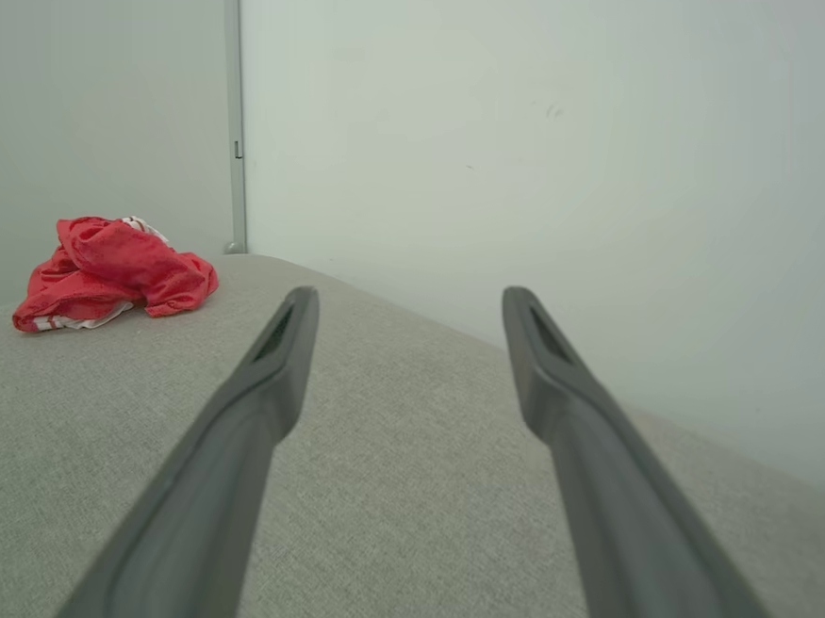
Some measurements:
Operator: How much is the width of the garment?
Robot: about 9.8 centimeters
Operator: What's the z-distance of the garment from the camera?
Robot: about 43.1 centimeters
